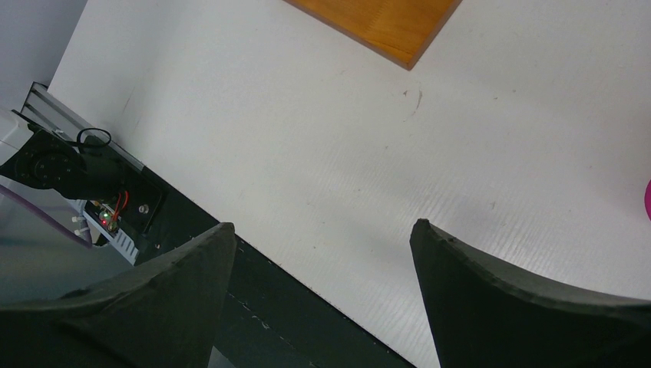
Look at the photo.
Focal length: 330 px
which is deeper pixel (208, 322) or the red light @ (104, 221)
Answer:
the red light @ (104, 221)
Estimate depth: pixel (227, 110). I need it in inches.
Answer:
approx. 17.1 inches
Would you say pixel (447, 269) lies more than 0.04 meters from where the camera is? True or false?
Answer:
true
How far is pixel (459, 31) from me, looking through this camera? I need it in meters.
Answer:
approx. 0.334 meters
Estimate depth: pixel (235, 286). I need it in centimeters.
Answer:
approx. 39.9 centimeters
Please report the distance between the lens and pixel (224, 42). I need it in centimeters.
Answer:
approx. 44.9 centimeters
